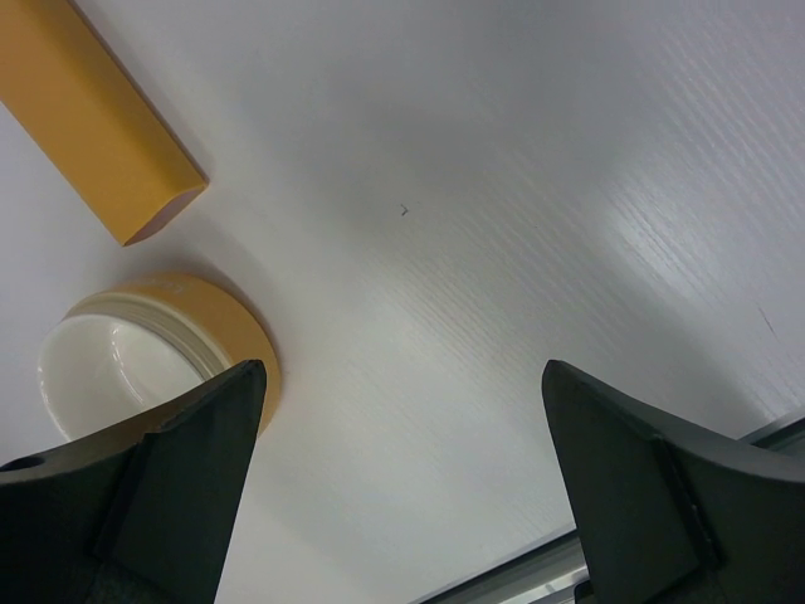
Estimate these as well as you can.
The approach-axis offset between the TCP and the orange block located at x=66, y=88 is 13.1 cm.
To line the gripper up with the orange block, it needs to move 14.8 cm to the left.
